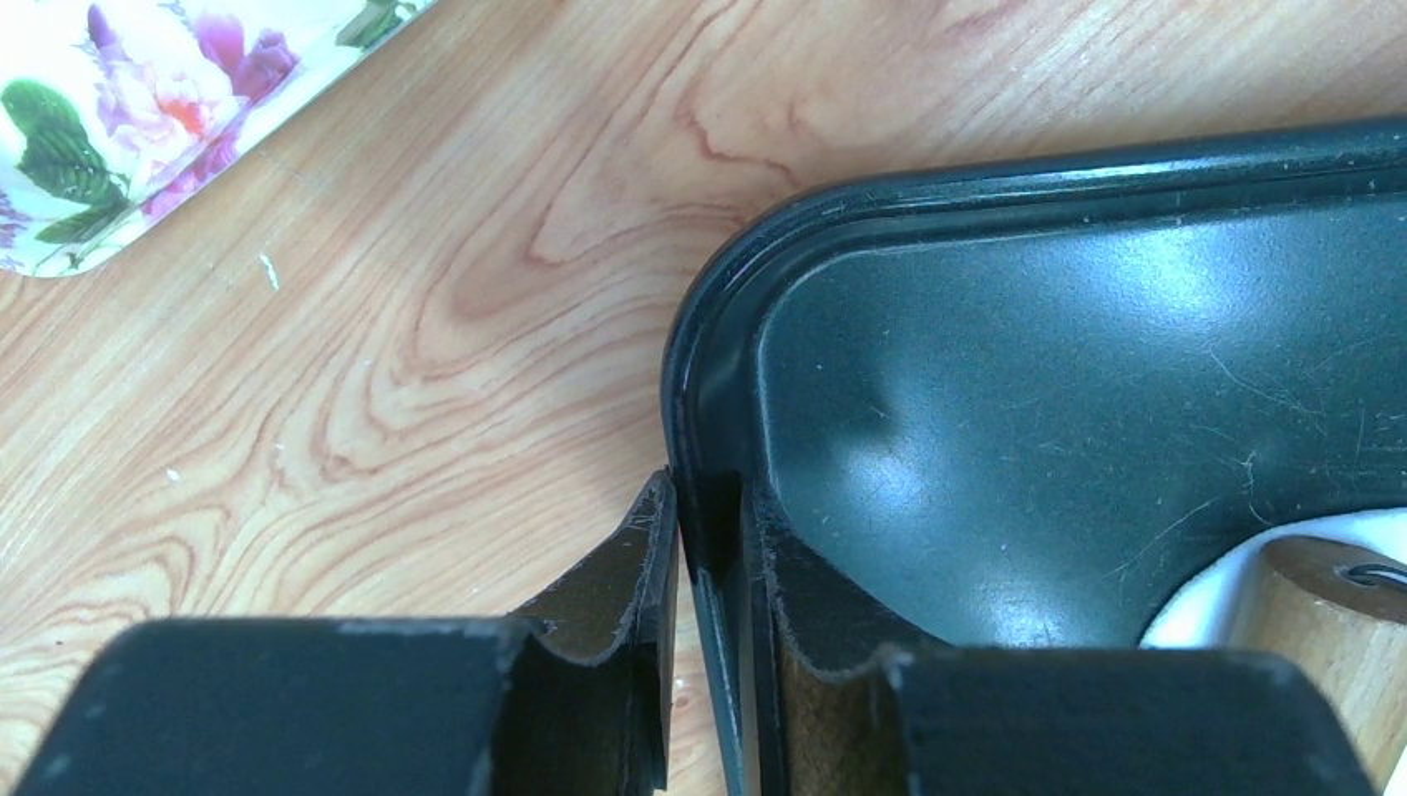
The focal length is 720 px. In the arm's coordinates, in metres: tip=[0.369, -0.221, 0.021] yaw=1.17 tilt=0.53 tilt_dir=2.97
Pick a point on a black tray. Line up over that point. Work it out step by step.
Black tray: at (1032, 372)
Where the gripper would land: (713, 476)
Gap right in the picture ≈ 0.064 m
Gap up in the picture ≈ 0.025 m
Picture right, in the arm's axes = (cos(yaw), sin(yaw)) = (cos(1.17), sin(1.17)) = (0.390, 0.921)
Picture up, in the arm's axes = (-sin(yaw), cos(yaw)) = (-0.921, 0.390)
Move = gap right · picture right + gap up · picture up = 0.064 · (0.390, 0.921) + 0.025 · (-0.921, 0.390) = (0.002, 0.069) m
New position = tip + move = (0.369, -0.221) + (0.002, 0.069) = (0.371, -0.152) m
Length of the move = √(0.002² + 0.069²) = 0.069 m
Lined up already (within 0.02 m)? 0.069 ≥ 0.02, so no
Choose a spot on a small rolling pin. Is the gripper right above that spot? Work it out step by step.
Small rolling pin: at (1321, 609)
Where the gripper would land: (713, 476)
Gap right in the picture ≈ 0.114 m
Gap up in the picture ≈ -0.009 m
Picture right, in the arm's axes = (cos(yaw), sin(yaw)) = (cos(1.17), sin(1.17)) = (0.390, 0.921)
Picture up, in the arm's axes = (-sin(yaw), cos(yaw)) = (-0.921, 0.390)
Move = gap right · picture right + gap up · picture up = 0.114 · (0.390, 0.921) + (-0.009) · (-0.921, 0.390) = (0.053, 0.101) m
New position = tip + move = (0.369, -0.221) + (0.053, 0.101) = (0.422, -0.120) m
Length of the move = √(0.053² + 0.101²) = 0.114 m
Lined up (within 0.02 m)? 0.114 ≥ 0.02, so no
